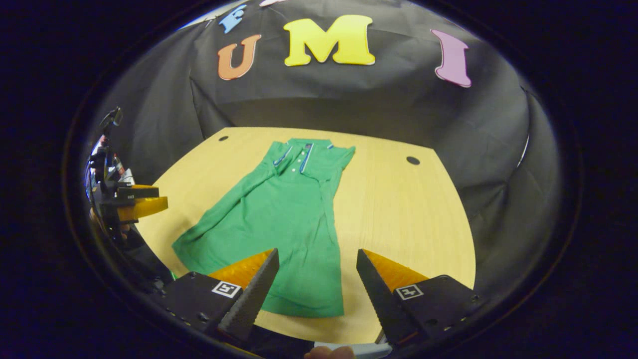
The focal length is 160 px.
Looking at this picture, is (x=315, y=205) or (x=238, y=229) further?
(x=315, y=205)

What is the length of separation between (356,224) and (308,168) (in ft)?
0.742

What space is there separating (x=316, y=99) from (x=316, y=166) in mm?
324

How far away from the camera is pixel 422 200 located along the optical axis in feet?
1.168

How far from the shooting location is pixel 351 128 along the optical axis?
0.623 m

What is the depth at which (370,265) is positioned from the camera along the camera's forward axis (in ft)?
0.355

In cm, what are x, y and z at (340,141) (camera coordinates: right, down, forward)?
(7.7, -18.4, 59.7)

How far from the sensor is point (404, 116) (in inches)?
19.45

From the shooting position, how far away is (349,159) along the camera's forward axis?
1.606ft

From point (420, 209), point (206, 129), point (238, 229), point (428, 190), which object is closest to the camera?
point (238, 229)

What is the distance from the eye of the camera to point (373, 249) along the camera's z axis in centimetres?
26.5

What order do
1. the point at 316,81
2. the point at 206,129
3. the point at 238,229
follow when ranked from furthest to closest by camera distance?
the point at 206,129, the point at 316,81, the point at 238,229

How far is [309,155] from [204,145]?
0.564 meters

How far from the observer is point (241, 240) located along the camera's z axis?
0.881 feet

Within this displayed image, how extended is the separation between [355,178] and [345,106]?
1.091 feet

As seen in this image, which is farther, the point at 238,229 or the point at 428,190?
the point at 428,190

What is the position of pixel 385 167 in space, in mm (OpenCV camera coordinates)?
(202, -56, 468)

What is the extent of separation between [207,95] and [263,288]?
41.74 inches

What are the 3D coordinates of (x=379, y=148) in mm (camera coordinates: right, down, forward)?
(222, -149, 561)

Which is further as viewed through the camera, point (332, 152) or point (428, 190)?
point (332, 152)

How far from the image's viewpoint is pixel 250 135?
2.156 ft

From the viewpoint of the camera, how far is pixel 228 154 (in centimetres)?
53.2

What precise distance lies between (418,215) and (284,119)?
66.9 cm
